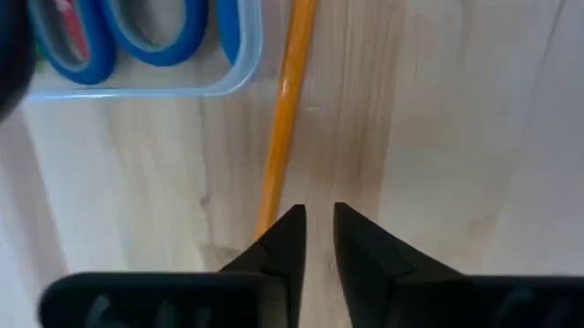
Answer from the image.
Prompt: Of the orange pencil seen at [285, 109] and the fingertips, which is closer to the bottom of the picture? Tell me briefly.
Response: The fingertips are closer to the bottom edge than the orange pencil seen at [285, 109].

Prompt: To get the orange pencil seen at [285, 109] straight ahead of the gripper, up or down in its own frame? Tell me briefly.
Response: Move the gripper up.

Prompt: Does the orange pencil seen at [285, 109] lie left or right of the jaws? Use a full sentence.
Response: Compared with the jaws, the orange pencil seen at [285, 109] is off to the left.

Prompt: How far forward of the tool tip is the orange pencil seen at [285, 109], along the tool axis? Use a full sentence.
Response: Moving straight along its axis, the tool tip reaches the level of the orange pencil seen at [285, 109] after 1.9 cm.

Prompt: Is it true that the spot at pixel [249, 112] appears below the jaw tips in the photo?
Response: No.

